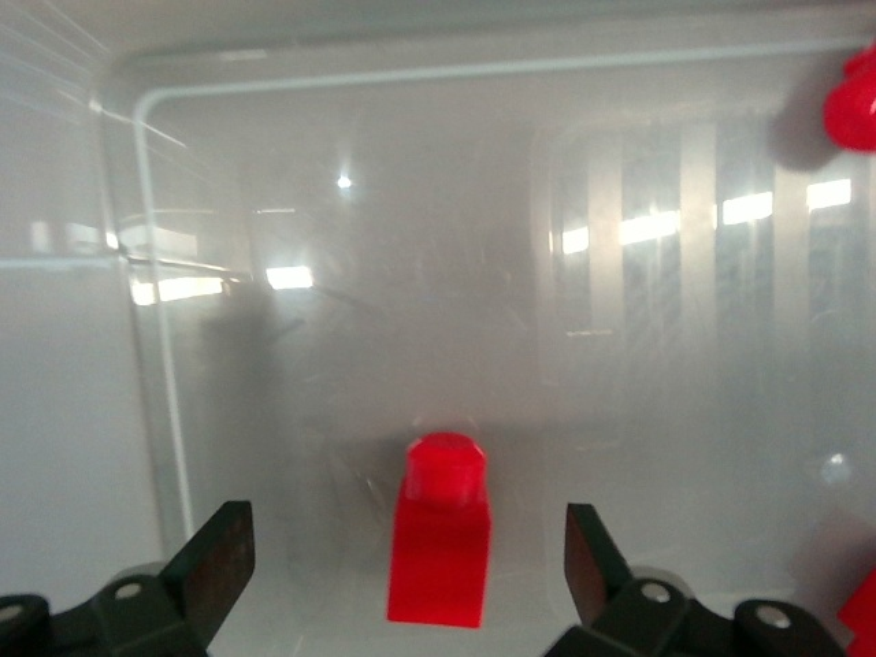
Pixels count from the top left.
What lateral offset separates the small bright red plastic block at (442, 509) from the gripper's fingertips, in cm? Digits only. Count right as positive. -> +1.0
